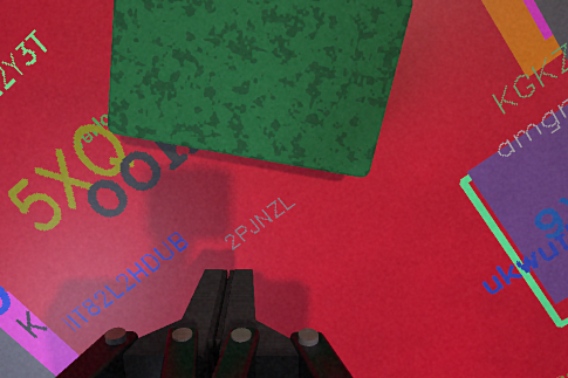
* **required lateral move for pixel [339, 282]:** right
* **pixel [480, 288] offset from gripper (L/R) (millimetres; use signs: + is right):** 112
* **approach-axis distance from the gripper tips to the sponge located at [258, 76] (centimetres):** 4
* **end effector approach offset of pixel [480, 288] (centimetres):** 7
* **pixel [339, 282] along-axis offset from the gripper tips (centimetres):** 7
